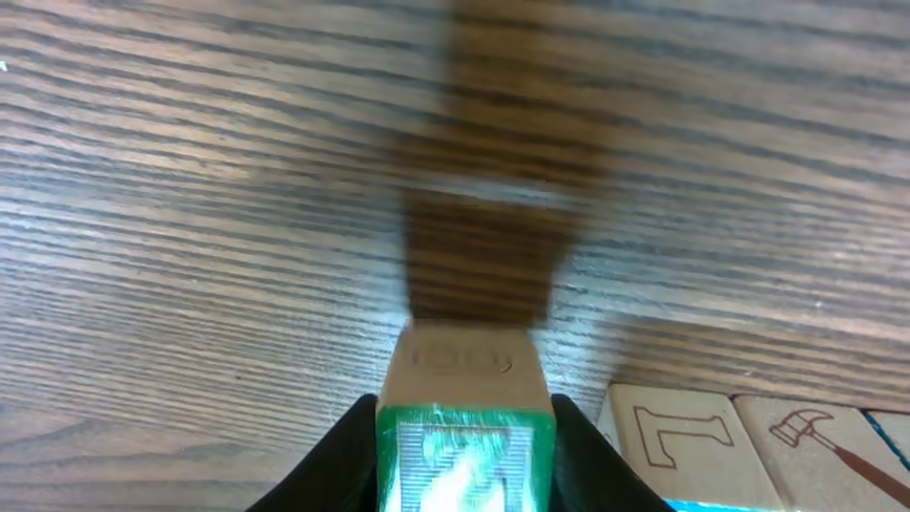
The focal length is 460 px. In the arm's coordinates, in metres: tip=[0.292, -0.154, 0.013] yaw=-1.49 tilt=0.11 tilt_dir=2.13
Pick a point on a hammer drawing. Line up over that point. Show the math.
Hammer drawing: pixel (822, 435)
Spot straight below the gripper: (452, 420)
Error right in the picture ≈ 0.082 m
Error up in the picture ≈ -0.008 m
Picture right, in the arm's axes = (cos(yaw), sin(yaw)) = (cos(-1.49), sin(-1.49)) = (0.081, -0.997)
Picture up, in the arm's axes = (-sin(yaw), cos(yaw)) = (0.997, 0.081)
Move = error right * picture right + error up * picture up = 0.082 * (0.081, -0.997) + (-0.008) * (0.997, 0.081) = (-0.001, -0.082) m
New position = tip + move = (0.292, -0.154) + (-0.001, -0.082) = (0.291, -0.236) m
Distance to move = sqrt((-0.001)^2 + (-0.082)^2) = 0.082 m
Lined up before the move (within 0.02 m)? 0.082 >= 0.02, so no
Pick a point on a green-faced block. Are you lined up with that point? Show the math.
Green-faced block: pixel (462, 425)
Spot straight below the gripper: (452, 420)
Error right in the picture ≈ 0.003 m
Error up in the picture ≈ 0.014 m
Picture right, in the arm's axes = (cos(yaw), sin(yaw)) = (cos(-1.49), sin(-1.49)) = (0.081, -0.997)
Picture up, in the arm's axes = (-sin(yaw), cos(yaw)) = (0.997, 0.081)
Move = error right * picture right + error up * picture up = 0.003 * (0.081, -0.997) + 0.014 * (0.997, 0.081) = (0.014, -0.002) m
New position = tip + move = (0.292, -0.154) + (0.014, -0.002) = (0.306, -0.156) m
Distance to move = sqrt(0.014^2 + (-0.002)^2) = 0.014 m
Lined up (within 0.02 m)? 0.014 < 0.02, so yes
